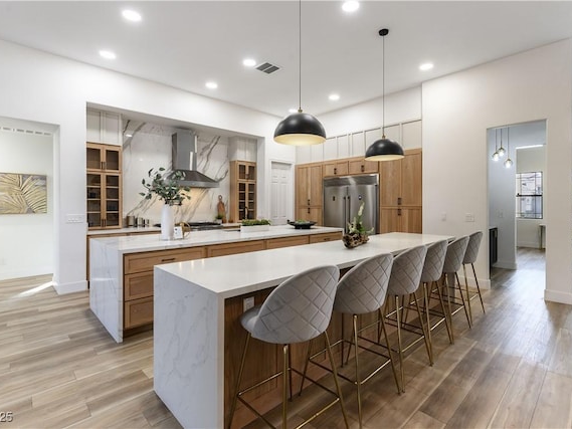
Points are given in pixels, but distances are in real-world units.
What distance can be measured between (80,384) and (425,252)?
2628 mm

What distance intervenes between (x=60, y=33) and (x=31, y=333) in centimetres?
334

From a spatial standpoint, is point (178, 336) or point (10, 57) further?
point (10, 57)

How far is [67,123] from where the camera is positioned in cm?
403

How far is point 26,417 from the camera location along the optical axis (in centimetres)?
168

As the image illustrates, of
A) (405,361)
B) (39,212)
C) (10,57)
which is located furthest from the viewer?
(39,212)

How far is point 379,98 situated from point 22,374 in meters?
6.13

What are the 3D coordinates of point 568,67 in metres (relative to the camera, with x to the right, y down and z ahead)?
(3.43, -1.79, 3.72)

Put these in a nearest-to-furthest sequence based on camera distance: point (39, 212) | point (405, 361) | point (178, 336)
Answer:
1. point (178, 336)
2. point (405, 361)
3. point (39, 212)

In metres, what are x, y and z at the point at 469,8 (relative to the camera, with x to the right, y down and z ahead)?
(1.87, -2.11, 3.09)

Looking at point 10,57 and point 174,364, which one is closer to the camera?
point 174,364

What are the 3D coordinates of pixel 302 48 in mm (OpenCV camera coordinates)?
(202, -2153, 3861)

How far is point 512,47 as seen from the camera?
3908 mm

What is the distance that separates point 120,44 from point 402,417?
473cm

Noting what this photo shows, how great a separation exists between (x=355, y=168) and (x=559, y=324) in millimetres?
3753

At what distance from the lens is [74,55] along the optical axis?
3926 mm

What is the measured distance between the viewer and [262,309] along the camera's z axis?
138 centimetres

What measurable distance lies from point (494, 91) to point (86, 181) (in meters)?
6.12

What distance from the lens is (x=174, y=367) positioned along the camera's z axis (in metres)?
1.70

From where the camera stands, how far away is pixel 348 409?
5.91ft

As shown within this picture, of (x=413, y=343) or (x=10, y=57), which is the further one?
(x=10, y=57)

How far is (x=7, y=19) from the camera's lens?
3149mm

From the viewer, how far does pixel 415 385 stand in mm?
2061
